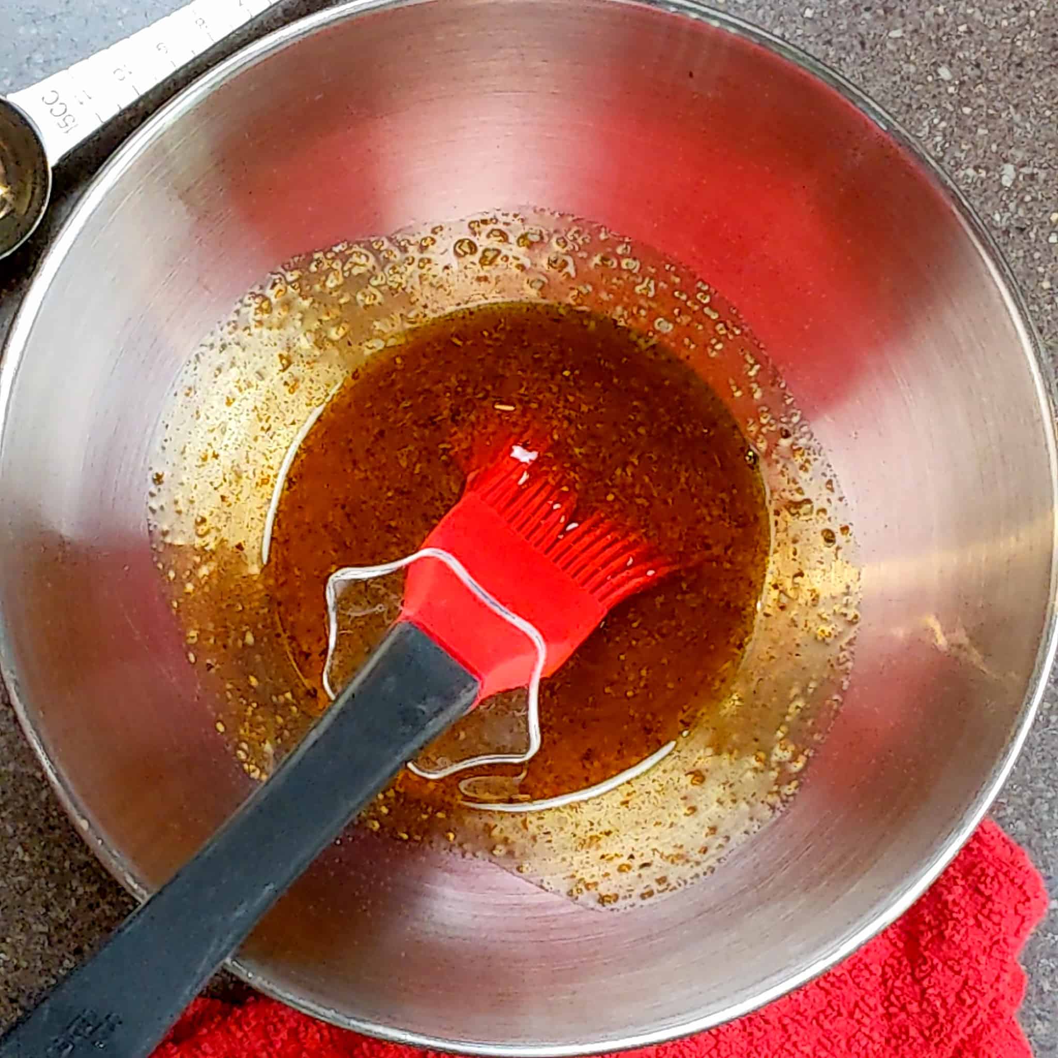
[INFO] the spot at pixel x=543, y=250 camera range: 19.2 in
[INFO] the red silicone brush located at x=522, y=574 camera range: 18.0 in
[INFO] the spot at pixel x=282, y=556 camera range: 19.2 in
